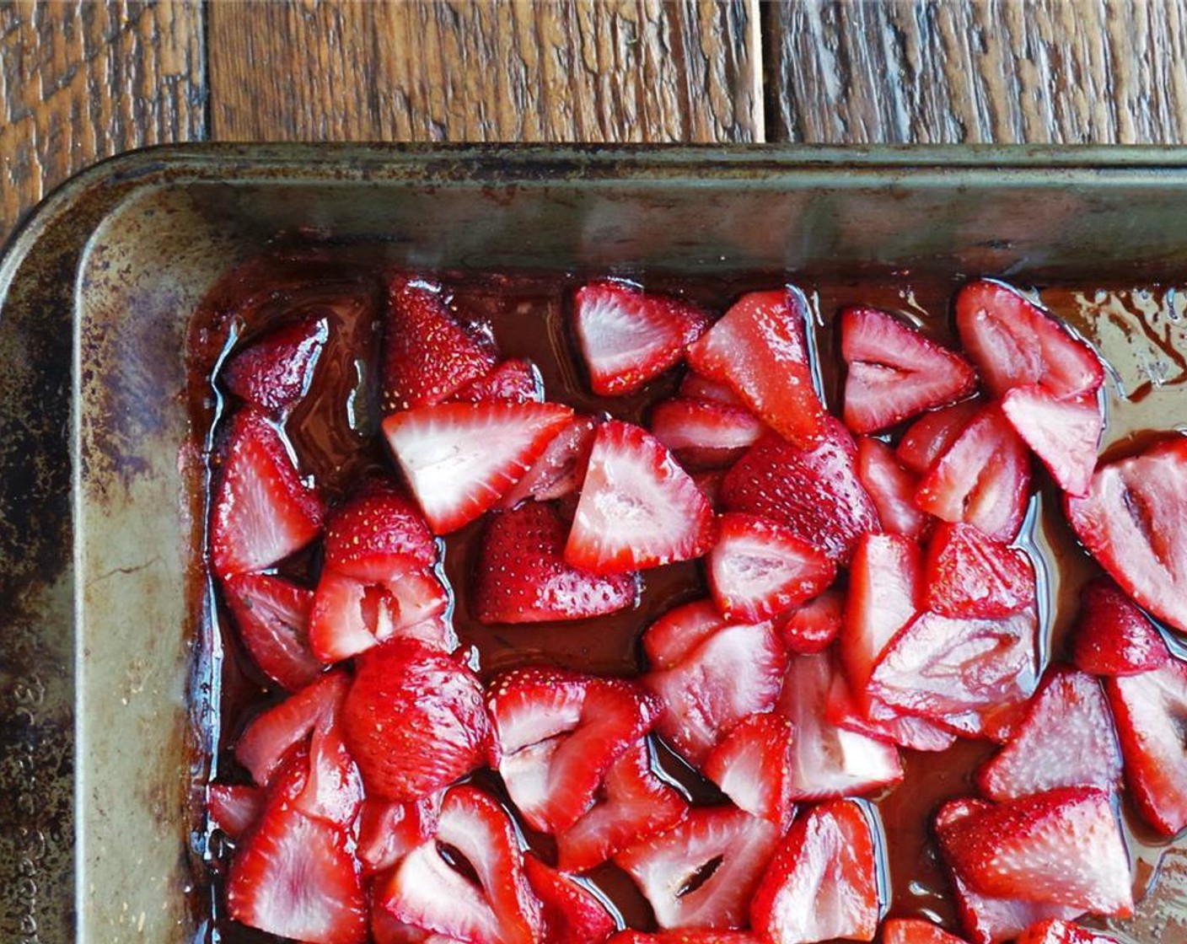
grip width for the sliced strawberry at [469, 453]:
2.0 centimeters
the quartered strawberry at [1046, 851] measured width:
2.0 centimeters
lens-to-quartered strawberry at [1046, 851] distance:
36.1 centimeters
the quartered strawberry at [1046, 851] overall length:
3.4 centimeters
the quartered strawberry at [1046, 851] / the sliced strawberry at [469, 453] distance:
12.8 centimeters
